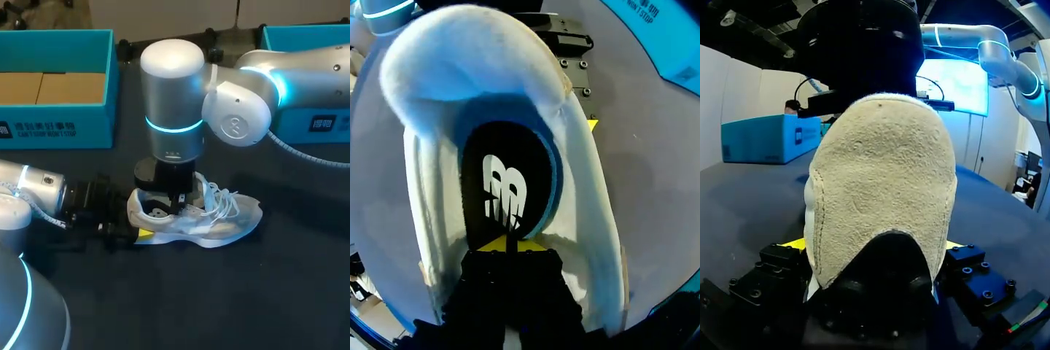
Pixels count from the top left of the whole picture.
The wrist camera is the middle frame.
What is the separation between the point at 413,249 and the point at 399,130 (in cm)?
15.9

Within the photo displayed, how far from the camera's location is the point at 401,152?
142 millimetres

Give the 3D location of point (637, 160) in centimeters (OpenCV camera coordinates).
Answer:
(11.9, -1.6, 13.0)

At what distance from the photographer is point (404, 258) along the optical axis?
0.146m

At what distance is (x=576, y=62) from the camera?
80 mm

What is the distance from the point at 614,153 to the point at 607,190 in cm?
3.6

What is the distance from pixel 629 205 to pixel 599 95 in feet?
0.384

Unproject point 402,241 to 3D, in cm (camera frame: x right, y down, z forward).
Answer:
(-16.4, 9.0, 14.5)

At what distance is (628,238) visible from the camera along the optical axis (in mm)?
132

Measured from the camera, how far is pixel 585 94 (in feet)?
0.278

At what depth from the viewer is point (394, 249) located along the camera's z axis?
0.482 feet

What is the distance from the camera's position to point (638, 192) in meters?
0.130

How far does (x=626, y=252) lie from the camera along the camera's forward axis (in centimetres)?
13.2

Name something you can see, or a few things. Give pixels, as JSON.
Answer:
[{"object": "dark insole", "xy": [506, 183]}]

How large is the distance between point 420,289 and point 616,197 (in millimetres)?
294
